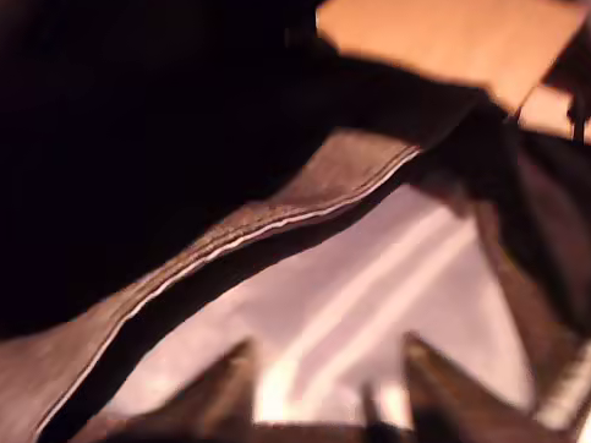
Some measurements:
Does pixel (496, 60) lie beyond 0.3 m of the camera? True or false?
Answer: True.
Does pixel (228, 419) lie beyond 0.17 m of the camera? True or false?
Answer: False.
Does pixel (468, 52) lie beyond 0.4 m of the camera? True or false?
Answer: True.
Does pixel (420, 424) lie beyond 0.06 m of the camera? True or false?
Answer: True.
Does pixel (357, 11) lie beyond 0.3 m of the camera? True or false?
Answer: True.
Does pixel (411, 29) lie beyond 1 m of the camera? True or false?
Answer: False.
